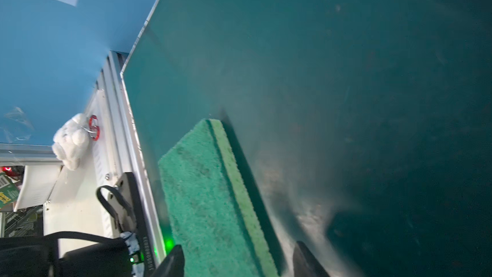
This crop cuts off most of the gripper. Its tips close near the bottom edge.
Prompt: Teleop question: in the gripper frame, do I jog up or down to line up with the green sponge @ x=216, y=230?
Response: down

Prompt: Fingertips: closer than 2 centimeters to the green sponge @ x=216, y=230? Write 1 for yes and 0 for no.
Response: 0

